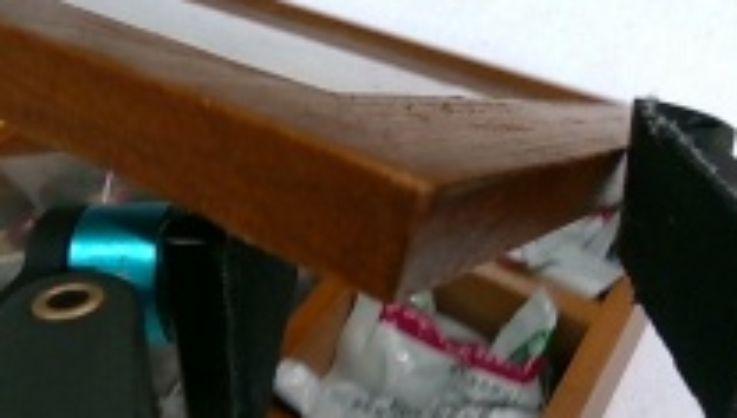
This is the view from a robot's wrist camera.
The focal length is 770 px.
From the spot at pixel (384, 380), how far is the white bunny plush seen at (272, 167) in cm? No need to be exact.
Can't see any white bunny plush

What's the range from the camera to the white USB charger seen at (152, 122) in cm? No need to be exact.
Not in view

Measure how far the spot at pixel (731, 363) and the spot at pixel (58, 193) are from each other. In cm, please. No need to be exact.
20

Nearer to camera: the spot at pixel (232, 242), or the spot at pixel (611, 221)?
spot at pixel (232, 242)

